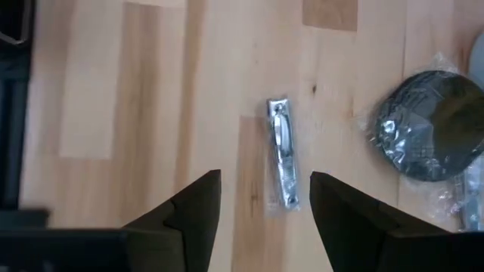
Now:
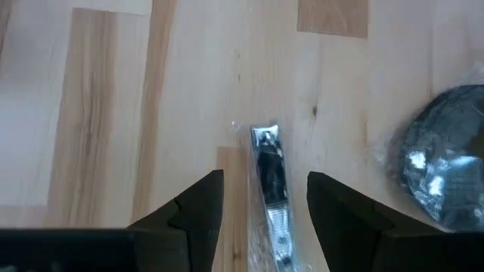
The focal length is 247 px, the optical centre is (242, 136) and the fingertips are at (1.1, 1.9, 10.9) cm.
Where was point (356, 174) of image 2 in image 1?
[344, 137]
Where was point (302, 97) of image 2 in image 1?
[305, 77]
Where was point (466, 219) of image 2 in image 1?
[420, 168]
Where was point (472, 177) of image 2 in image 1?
[427, 139]
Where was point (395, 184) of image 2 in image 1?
[373, 145]
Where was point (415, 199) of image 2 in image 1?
[386, 156]
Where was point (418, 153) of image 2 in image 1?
[390, 121]
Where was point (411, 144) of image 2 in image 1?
[385, 115]
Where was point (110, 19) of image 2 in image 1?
[153, 11]
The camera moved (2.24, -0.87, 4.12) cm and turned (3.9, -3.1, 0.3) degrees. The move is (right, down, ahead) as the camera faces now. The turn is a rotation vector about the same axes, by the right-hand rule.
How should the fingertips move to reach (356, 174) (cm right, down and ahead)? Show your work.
In image 1: (344, 137)
Lens distortion: small
Without the rotation = (344, 137) rotated by (-3.9, 3.1, -0.3) degrees = (360, 153)
Shift in y = 153 - 174 = -21 px
Pixels from centre = 153 - 136 = 17 px
Depth = (focal length × move down - pixels from centre × move ahead) / shift = (247 × (-0.87) - 17 × 4.12) / (-21) = (-214.89 - 70.04) / (-21) = -284.93 / (-21) = 13.6 cm
Right of the camera = (x - centre x) × depth / focal length = (356 - 242) × 13.6 / 247 = 6.3 cm
Down from the camera = (y - centre y) × depth / focal length = (174 - 136) × 13.6 / 247 = 2.1 cm
From the fingertips = (right, down, depth) - fingertips = (6.3, 2.1, 13.6) - (1.1, 1.9, 10.9) = (5.2, 0.2, 2.7) cm
If I closed now, would that point be between the fingertips? no
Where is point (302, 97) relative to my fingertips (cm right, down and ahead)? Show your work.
In image 1: (305, 77)
Lens distortion: small
Without the rotation = (305, 77) rotated by (-3.9, 3.1, -0.3) degrees = (318, 93)
Shift in x = 318 - 302 = 16 px
Pixels from centre = 318 - 242 = 76 px
Depth = (focal length × move right - pixels from centre × move ahead) / shift = (247 × 2.24 - 76 × 4.12) / 16 = (553.28 - 313.12) / 16 = 240.16 / 16 = 15.0 cm
Right of the camera = (x - centre x) × depth / focal length = (302 - 242) × 15.0 / 247 = 3.6 cm
Down from the camera = (y - centre y) × depth / focal length = (97 - 136) × 15.0 / 247 = -2.4 cm
From the fingertips = (right, down, depth) - fingertips = (3.6, -2.4, 15.0) - (1.1, 1.9, 10.9) = (2.5, -4.3, 4.1) cm
If I closed now, would that point be between the fingertips? no
